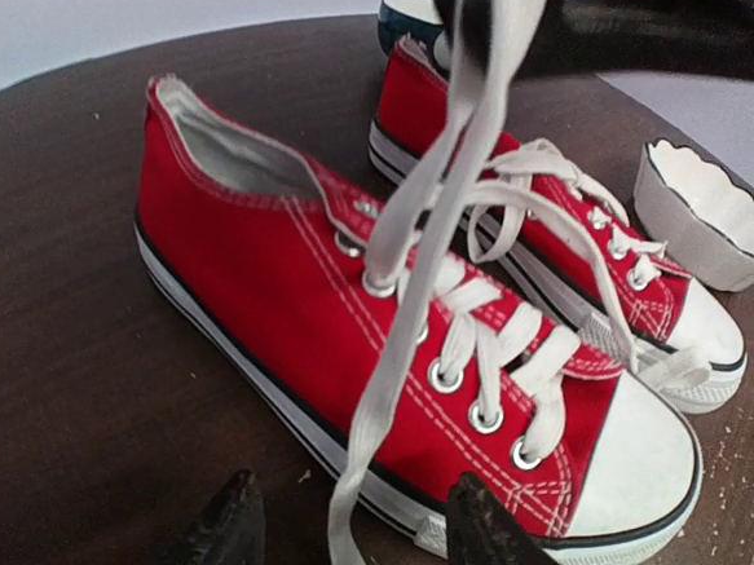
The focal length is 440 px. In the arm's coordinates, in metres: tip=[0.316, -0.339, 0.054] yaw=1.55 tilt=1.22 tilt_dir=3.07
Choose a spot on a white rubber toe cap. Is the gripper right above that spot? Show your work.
White rubber toe cap: at (646, 467)
Spot straight below the gripper: (340, 521)
Gap right in the image ~ 0.088 m
Gap up in the image ~ 0.002 m
Image right, in the arm's axes = (cos(yaw), sin(yaw)) = (cos(1.55), sin(1.55)) = (0.021, 1.000)
Image up, in the arm's axes = (-sin(yaw), cos(yaw)) = (-1.000, 0.021)
Move = gap right * image right + gap up * image up = 0.088 * (0.021, 1.000) + 0.002 * (-1.000, 0.021) = (0.000, 0.088) m
Target = tip + move = (0.316, -0.339) + (0.000, 0.088) = (0.316, -0.251) m
Length of the move = sqrt(0.000**2 + 0.088**2) = 0.088 m
Lined up (within 0.02 m)? 0.088 >= 0.02, so no
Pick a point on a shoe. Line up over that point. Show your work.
Shoe: at (692, 344)
Spot straight below the gripper: (340, 521)
Gap right in the image ~ 0.140 m
Gap up in the image ~ 0.050 m
Image right, in the arm's axes = (cos(yaw), sin(yaw)) = (cos(1.55), sin(1.55)) = (0.021, 1.000)
Image up, in the arm's axes = (-sin(yaw), cos(yaw)) = (-1.000, 0.021)
Move = gap right * image right + gap up * image up = 0.140 * (0.021, 1.000) + 0.050 * (-1.000, 0.021) = (-0.047, 0.141) m
Target = tip + move = (0.316, -0.339) + (-0.047, 0.141) = (0.269, -0.198) m
Length of the move = sqrt((-0.047)**2 + 0.141**2) = 0.149 m
Already lined up (within 0.02 m)? 0.149 >= 0.02, so no
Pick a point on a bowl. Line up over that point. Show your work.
Bowl: at (678, 212)
Spot straight below the gripper: (340, 521)
Gap right in the image ~ 0.206 m
Gap up in the image ~ 0.155 m
Image right, in the arm's axes = (cos(yaw), sin(yaw)) = (cos(1.55), sin(1.55)) = (0.021, 1.000)
Image up, in the arm's axes = (-sin(yaw), cos(yaw)) = (-1.000, 0.021)
Move = gap right * image right + gap up * image up = 0.206 * (0.021, 1.000) + 0.155 * (-1.000, 0.021) = (-0.151, 0.209) m
Target = tip + move = (0.316, -0.339) + (-0.151, 0.209) = (0.165, -0.130) m
Length of the move = sqrt((-0.151)**2 + 0.209**2) = 0.258 m
Already lined up (within 0.02 m)? 0.258 >= 0.02, so no
